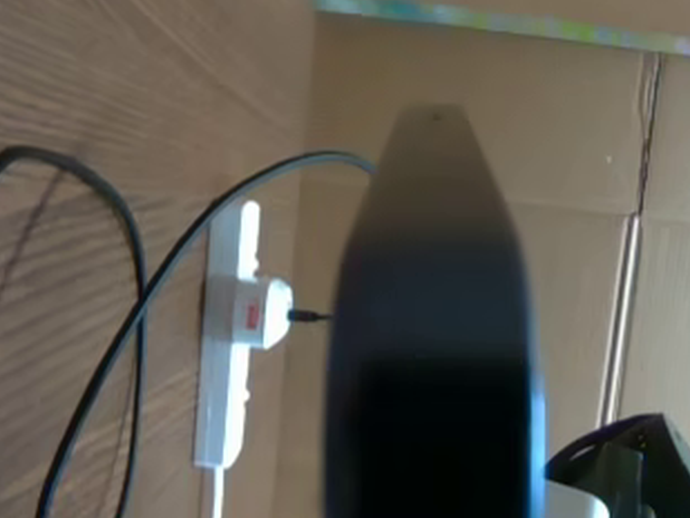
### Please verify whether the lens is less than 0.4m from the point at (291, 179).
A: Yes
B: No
B

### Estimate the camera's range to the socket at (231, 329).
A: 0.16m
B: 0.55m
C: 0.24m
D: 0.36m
B

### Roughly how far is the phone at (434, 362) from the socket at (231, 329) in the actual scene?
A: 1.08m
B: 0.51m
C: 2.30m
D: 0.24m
B

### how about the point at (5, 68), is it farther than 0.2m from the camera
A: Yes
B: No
A

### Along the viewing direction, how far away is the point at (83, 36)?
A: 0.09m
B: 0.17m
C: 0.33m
C

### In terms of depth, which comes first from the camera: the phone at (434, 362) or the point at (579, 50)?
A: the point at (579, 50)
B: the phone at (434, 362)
B

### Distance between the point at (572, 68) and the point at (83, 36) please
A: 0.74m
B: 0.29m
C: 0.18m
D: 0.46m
A

